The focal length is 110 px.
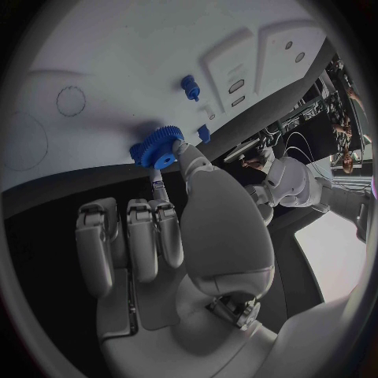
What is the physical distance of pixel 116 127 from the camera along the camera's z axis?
0.289 ft

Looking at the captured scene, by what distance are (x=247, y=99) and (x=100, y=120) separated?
215 millimetres

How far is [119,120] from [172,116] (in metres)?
0.066

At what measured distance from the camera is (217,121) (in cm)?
19.1

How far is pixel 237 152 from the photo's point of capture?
1.448 m

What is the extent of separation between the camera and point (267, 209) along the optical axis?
0.199 m

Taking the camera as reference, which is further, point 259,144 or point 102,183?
point 259,144

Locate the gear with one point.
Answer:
(158, 147)

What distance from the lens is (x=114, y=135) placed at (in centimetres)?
9.5

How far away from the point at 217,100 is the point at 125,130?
127 millimetres

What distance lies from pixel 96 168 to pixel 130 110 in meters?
0.100

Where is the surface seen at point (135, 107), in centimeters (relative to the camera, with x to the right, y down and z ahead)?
(-4.8, -6.2, 8.2)

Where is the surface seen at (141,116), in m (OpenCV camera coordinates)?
(-0.047, -0.062, 0.096)

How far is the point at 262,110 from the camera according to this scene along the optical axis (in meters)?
0.228

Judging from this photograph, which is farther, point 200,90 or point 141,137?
point 141,137

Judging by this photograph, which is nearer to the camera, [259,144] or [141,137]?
[141,137]

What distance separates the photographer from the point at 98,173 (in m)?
0.139

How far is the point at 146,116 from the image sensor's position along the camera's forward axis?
10.1 cm
